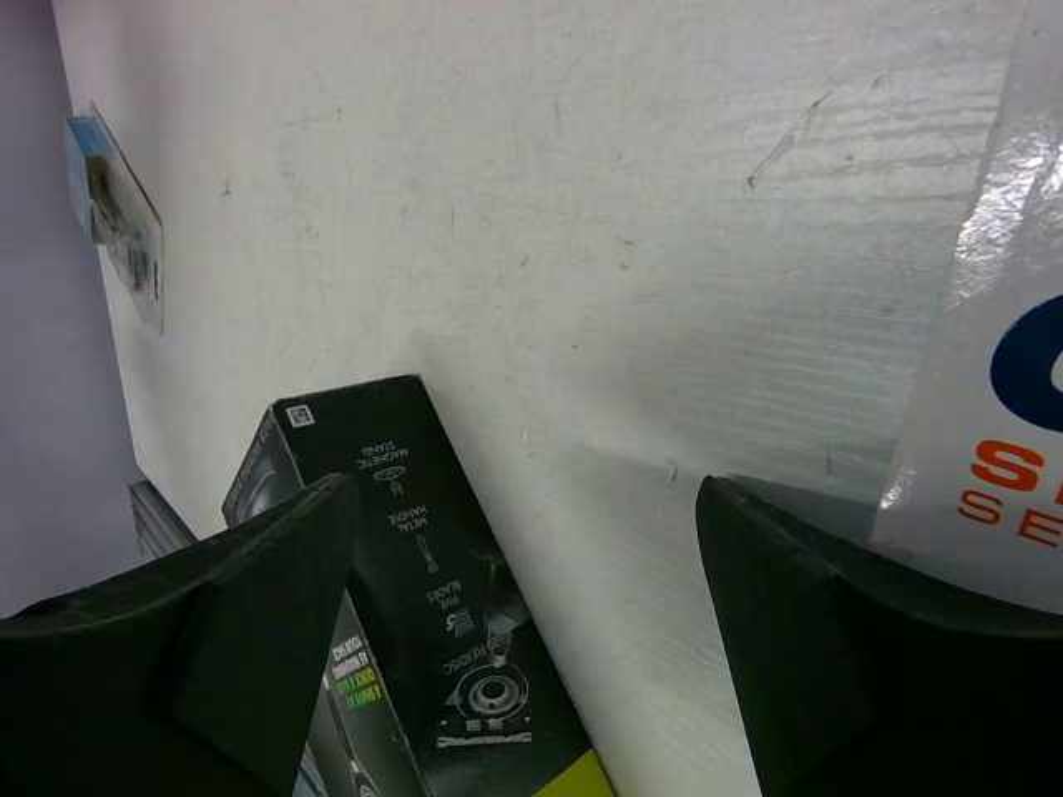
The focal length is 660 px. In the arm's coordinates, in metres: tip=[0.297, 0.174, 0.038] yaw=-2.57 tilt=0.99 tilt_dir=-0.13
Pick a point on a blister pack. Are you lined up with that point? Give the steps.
Blister pack: pixel (997, 331)
Going straight down, the gripper lands at: (617, 443)
Gap right in the image ≈ 0.078 m
Gap up in the image ≈ 0.041 m
Image right, in the arm's axes = (cos(yaw), sin(yaw)) = (cos(-2.57), sin(-2.57)) = (-0.841, -0.541)
Image up, in the arm's axes = (-sin(yaw), cos(yaw)) = (0.541, -0.841)
Move = gap right × image right + gap up × image up = 0.078 × (-0.841, -0.541) + 0.041 × (0.541, -0.841) = (-0.043, -0.077) m
Target = tip + move = (0.297, 0.174) + (-0.043, -0.077) = (0.254, 0.097) m
Length of the move = √((-0.043)² + (-0.077)²) = 0.088 m
Lined up (within 0.02 m)? 0.088 ≥ 0.02, so no
